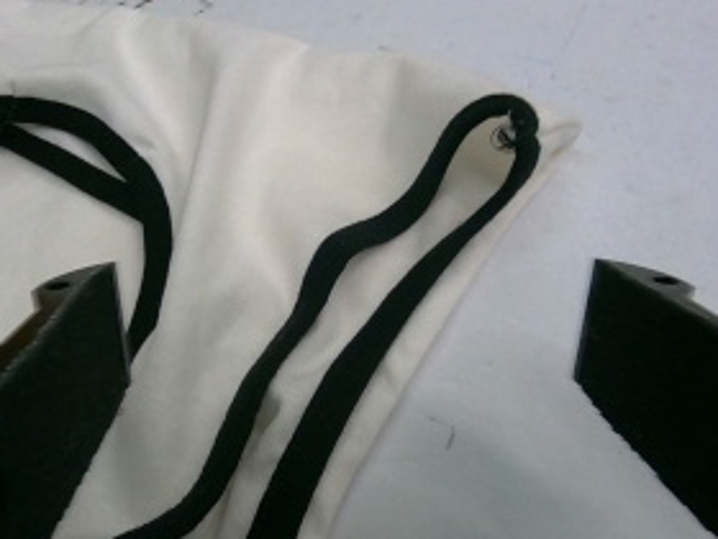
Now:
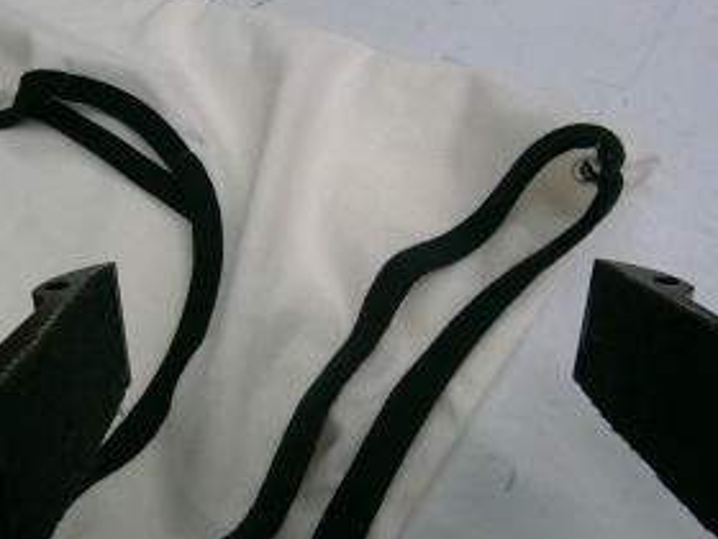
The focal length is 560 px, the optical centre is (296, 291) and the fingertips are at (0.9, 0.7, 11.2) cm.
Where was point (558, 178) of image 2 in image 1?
[479, 148]
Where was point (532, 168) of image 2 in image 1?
[454, 140]
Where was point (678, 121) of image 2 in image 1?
[603, 89]
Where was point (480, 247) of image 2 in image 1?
[416, 223]
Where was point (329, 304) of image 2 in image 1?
[270, 286]
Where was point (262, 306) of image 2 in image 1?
[202, 293]
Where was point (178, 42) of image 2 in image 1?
[121, 54]
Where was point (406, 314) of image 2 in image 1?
[345, 291]
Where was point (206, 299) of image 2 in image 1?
[156, 292]
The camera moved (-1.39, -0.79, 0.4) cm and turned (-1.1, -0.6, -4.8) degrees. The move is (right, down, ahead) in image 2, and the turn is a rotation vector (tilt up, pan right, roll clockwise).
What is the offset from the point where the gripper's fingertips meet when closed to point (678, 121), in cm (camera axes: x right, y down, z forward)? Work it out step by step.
Match in image 1: (603, 89)
Lens distortion: small
With the camera's turn undone = (603, 89) rotated by (1.1, 0.6, 4.8) degrees = (629, 103)
Shift in x = 629 − 678 = -49 px
Pixels from centre = 629 − 296 = 333 px
Depth = (focal length × move right − pixels from centre × move ahead) / shift = (560 × (-1.39) − 333 × 0.4) / (-49) = (-778.4 − 133.2) / (-49) = -911.6 / (-49) = 18.6 cm
Right of the camera = (x − centre x) × depth / focal length = (678 − 296) × 18.6 / 560 = 12.7 cm
Down from the camera = (y − centre y) × depth / focal length = (121 − 291) × 18.6 / 560 = -5.6 cm
Offset = (right, down, depth) − fingertips = (12.7, -5.6, 18.6) − (0.9, 0.7, 11.2) = (11.8, -6.3, 7.4) cm
Between the fingers? no
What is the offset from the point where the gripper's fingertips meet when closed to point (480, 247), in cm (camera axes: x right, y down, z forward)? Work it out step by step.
Match in image 1: (416, 223)
Lens distortion: small
With the camera's turn undone = (416, 223) rotated by (1.1, 0.6, 4.8) degrees = (428, 222)
Shift in x = 428 − 480 = -52 px
Pixels from centre = 428 − 296 = 132 px
Depth = (focal length × move right − pixels from centre × move ahead) / shift = (560 × (-1.39) − 132 × 0.4) / (-52) = (-778.4 − 52.8) / (-52) = -831.2 / (-52) = 16.0 cm
Right of the camera = (x − centre x) × depth / focal length = (480 − 296) × 16.0 / 560 = 5.3 cm
Down from the camera = (y − centre y) × depth / focal length = (247 − 291) × 16.0 / 560 = -1.3 cm
Offset = (right, down, depth) − fingertips = (5.3, -1.3, 16.0) − (0.9, 0.7, 11.2) = (4.4, -2.0, 4.8) cm
Between the fingers? no
